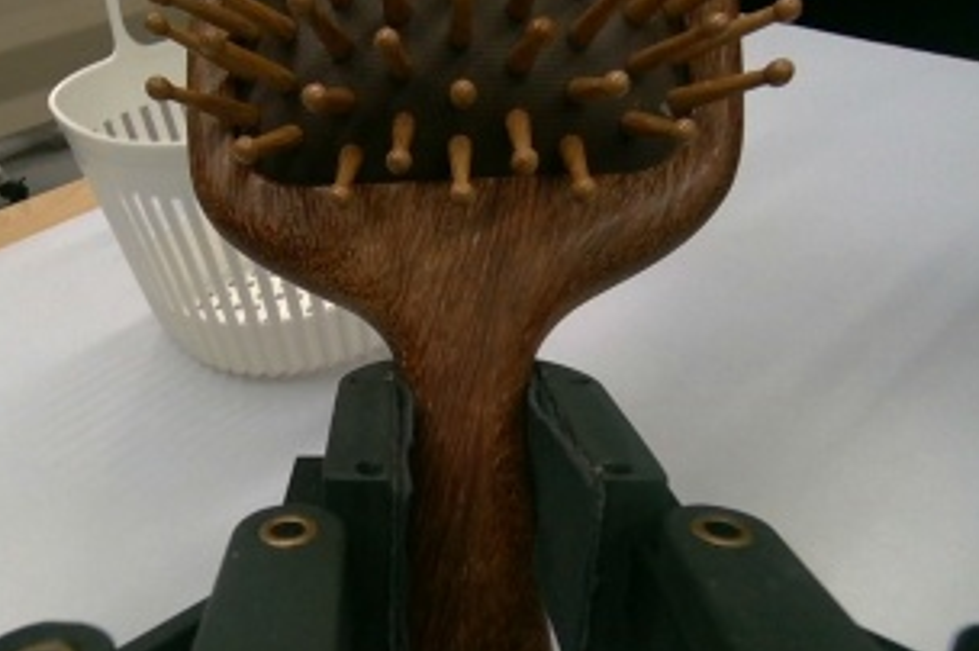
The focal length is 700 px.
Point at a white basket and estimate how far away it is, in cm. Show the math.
Location: (259, 327)
Opposite edges: (91, 68), (298, 372)
Span in pixels = √((298 - 91)² + (372 - 68)²) = 368 px
Actual span ≈ 13.3 cm
Distance from the camera = focal length × actual span / span in pixels = 700 × 13.3 / 368 = 25.3 cm
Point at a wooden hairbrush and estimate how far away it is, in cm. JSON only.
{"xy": [465, 149], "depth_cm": 8.3}
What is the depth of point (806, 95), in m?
0.401
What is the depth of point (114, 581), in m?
0.214
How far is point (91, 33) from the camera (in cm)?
126.2
